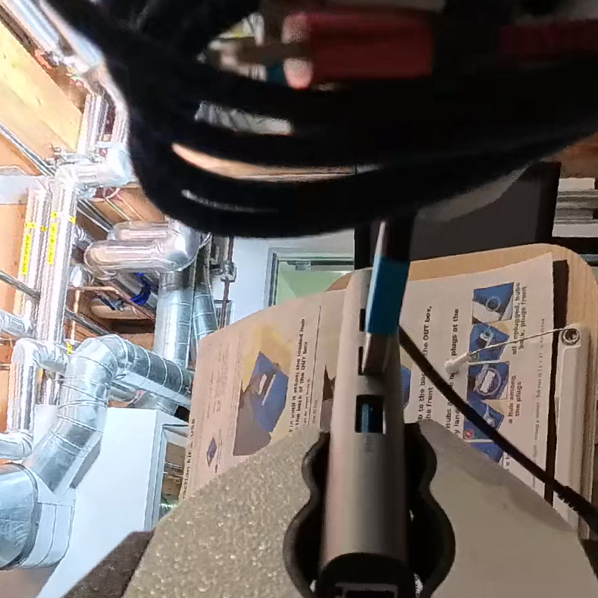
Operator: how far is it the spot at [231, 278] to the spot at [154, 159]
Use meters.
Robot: 4.531 meters.
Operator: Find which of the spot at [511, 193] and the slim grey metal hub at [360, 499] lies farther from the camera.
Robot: The spot at [511, 193].
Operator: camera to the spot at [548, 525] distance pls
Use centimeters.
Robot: 8.6 centimeters.
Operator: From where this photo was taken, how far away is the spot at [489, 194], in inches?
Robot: 4.8 inches.
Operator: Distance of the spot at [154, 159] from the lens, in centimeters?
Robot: 9.7 centimeters.
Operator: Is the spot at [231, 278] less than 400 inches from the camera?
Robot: Yes.
